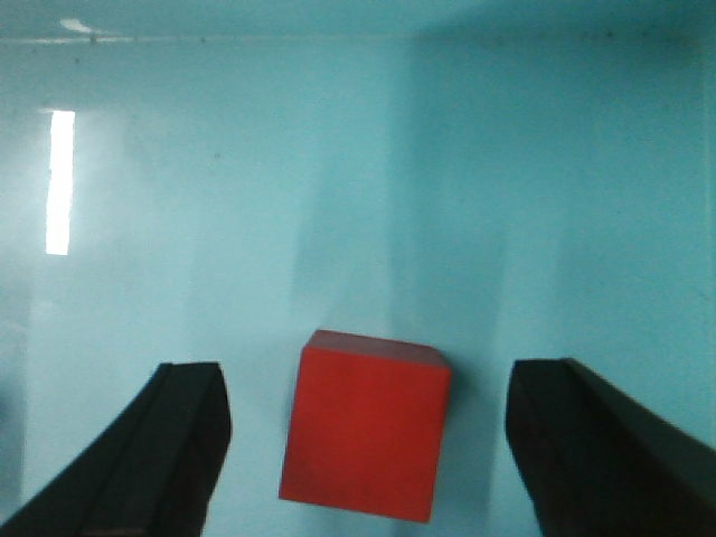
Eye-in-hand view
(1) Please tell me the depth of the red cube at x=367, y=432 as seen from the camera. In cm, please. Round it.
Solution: 14 cm
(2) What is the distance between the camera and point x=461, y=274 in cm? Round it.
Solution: 17 cm
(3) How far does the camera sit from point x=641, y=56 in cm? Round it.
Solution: 17 cm
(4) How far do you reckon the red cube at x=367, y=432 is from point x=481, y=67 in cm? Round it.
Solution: 11 cm
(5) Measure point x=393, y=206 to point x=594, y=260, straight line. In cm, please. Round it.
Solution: 6 cm
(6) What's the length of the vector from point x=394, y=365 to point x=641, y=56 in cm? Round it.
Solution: 12 cm
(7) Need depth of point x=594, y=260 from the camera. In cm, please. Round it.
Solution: 17 cm
